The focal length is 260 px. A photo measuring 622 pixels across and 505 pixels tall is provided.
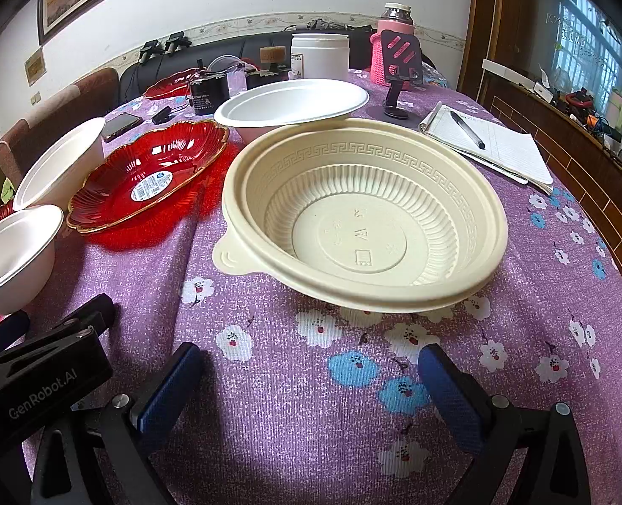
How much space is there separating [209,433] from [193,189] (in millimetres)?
175

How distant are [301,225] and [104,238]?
0.557 feet

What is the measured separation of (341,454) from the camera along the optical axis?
87 millimetres

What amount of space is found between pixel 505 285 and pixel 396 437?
12.6cm

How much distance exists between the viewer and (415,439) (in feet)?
0.29

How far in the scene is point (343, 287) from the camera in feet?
0.28

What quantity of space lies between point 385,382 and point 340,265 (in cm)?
7.0

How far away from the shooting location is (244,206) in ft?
0.40

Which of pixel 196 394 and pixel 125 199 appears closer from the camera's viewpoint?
pixel 196 394

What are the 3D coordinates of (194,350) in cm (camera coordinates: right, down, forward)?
(-5.3, 4.4, 10.3)

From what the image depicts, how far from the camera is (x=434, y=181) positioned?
0.540ft

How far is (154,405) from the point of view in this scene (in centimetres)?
6.2

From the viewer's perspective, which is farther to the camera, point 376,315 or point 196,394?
point 376,315

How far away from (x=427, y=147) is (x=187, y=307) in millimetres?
190

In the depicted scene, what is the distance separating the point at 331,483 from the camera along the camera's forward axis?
7.7cm

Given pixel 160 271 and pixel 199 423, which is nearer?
pixel 199 423

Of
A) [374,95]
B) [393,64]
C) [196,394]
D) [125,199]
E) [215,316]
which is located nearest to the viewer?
[196,394]

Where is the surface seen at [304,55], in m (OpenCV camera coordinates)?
(-0.008, -0.266, 0.275)

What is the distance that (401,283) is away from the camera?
14.1cm

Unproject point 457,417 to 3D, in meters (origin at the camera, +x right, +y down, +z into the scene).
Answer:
(0.051, 0.056, 0.066)

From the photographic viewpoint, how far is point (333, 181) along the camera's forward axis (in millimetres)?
186

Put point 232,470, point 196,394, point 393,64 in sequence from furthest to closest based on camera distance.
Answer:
point 393,64
point 196,394
point 232,470

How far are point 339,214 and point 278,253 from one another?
3.52 inches
